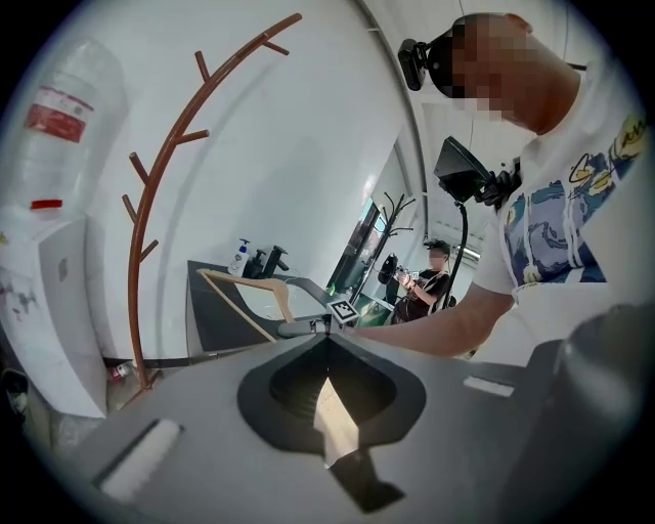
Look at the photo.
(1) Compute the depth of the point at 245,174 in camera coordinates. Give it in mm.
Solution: About 567 mm
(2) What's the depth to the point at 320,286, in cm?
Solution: About 133.6 cm
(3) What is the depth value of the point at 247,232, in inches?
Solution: About 27.2 in
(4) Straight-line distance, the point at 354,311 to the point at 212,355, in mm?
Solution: About 347 mm
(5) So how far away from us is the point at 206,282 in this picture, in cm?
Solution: About 47.4 cm
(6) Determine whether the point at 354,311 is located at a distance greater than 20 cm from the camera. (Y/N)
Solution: Y
